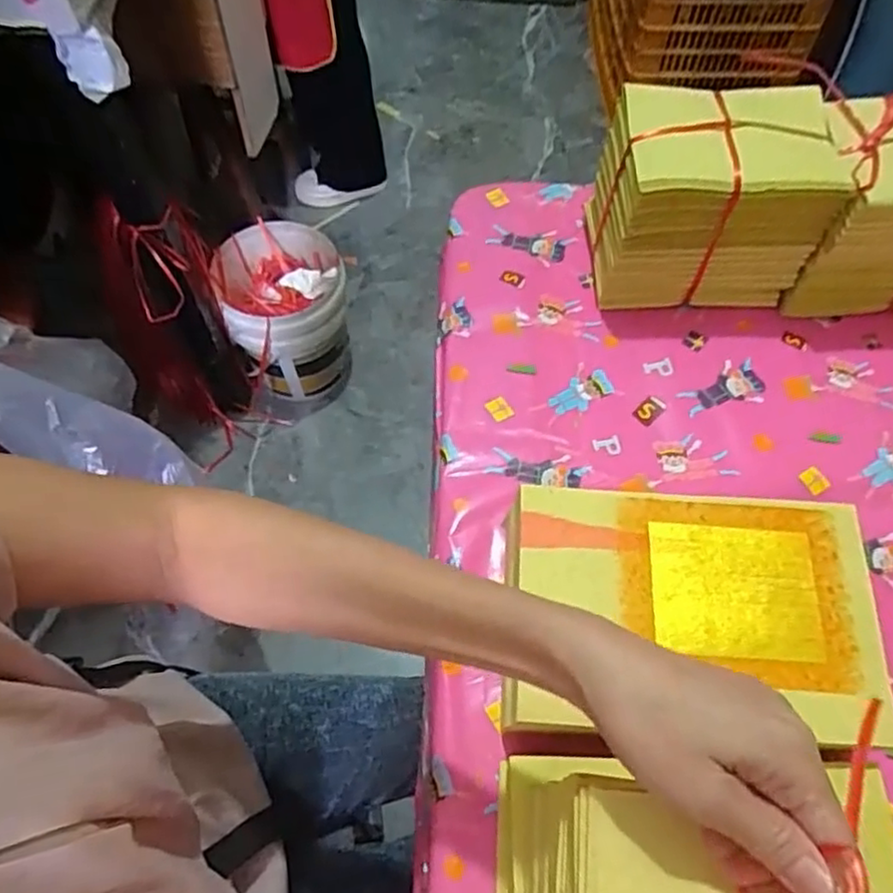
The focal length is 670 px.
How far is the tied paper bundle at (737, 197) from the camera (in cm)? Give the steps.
Edge pixels: (593, 192), (855, 192)
Physical size: about 22.5 cm
Size in pixels = 855 - 593 = 262 px
Depth = focal length * physical size / size in pixels = 670 * 22.5 / 262 = 57.5 cm
